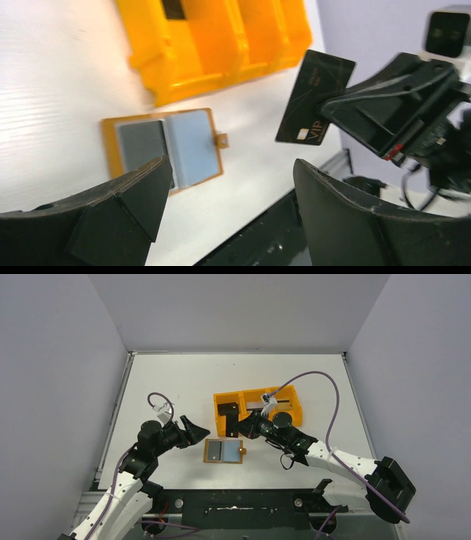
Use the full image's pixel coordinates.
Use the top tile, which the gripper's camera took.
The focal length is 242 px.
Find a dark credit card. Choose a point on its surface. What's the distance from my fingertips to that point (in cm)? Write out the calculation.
Where the fingertips would meet: at (231, 162), depth: about 14.9 cm
Dark credit card: at (315, 96), depth: about 21.1 cm
Ahead = object depth - fingertip depth = 21.1 - 14.9 = 6.2 cm
Right of the fingertips: about 7.2 cm
Down from the fingertips: about -5.1 cm
Total distance = sqrt(ahead^2 + right^2 + down^2) = sqrt(6.2^2 + 7.2^2 + (-5.1)^2) = 10.8 cm
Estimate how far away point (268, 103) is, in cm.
48.2
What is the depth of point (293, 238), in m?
0.49
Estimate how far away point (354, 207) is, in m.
0.07
